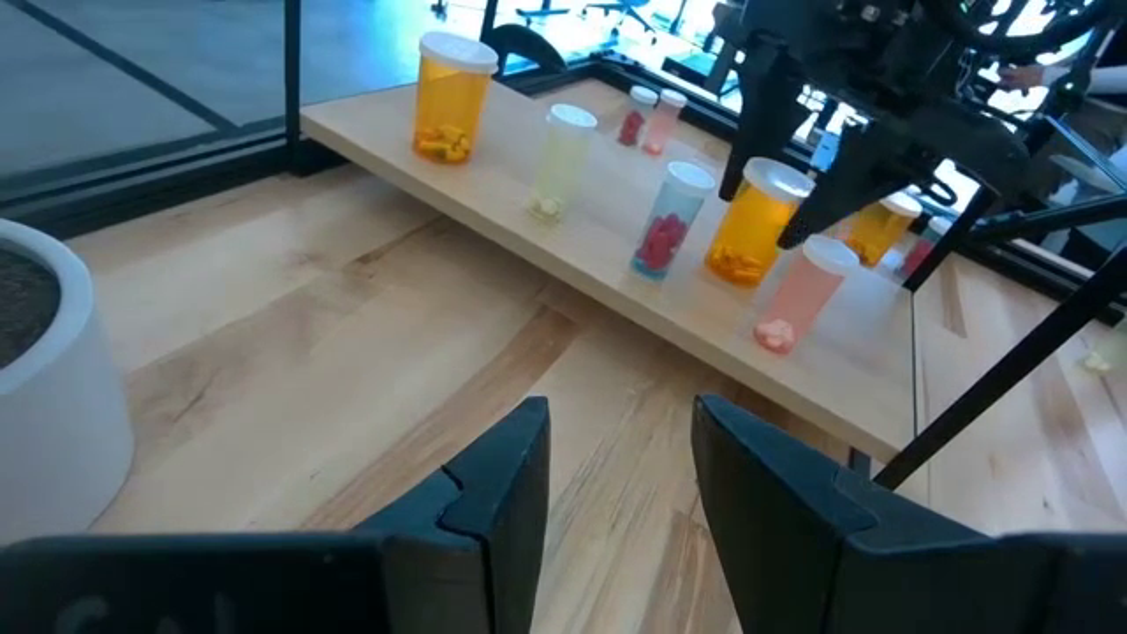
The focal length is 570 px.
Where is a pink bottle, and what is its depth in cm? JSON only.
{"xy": [828, 261], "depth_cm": 26.9}
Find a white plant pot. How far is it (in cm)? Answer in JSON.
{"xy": [64, 414], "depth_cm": 15.7}
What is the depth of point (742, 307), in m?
0.327
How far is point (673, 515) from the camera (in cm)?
25.9
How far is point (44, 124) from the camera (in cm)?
172.6
